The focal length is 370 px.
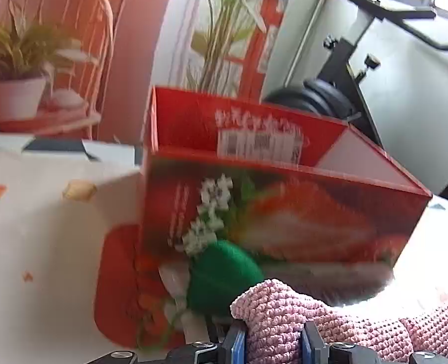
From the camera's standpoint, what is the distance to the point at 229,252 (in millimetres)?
267

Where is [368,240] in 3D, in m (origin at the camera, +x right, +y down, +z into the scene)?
(0.159, 0.062, 0.383)

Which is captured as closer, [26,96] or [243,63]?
[26,96]

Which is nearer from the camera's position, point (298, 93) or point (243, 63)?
point (243, 63)

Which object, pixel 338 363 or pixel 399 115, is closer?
pixel 338 363

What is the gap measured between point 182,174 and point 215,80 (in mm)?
738

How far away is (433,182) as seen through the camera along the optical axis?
47.73 inches

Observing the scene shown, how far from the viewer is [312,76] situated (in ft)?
5.03

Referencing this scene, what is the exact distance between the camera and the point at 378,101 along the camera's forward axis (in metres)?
1.38

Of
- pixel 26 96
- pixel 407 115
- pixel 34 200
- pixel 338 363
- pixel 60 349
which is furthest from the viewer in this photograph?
pixel 407 115

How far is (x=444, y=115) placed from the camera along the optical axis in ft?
3.82

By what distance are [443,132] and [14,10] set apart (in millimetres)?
1340

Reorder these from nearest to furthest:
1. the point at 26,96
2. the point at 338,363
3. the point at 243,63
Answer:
the point at 338,363, the point at 26,96, the point at 243,63

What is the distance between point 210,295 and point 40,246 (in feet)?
0.68

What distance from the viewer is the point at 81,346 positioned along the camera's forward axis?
0.856 ft

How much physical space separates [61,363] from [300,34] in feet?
5.20

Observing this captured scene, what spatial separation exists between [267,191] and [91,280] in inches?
7.29

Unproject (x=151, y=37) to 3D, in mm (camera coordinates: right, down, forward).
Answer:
(-176, -344, 820)

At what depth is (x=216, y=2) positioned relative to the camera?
0.87 m

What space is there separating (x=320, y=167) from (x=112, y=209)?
32.4 cm

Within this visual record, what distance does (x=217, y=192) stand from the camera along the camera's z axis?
325 millimetres

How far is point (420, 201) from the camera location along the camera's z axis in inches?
14.54

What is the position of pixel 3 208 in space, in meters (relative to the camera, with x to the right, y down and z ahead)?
(-0.270, 0.020, 0.394)
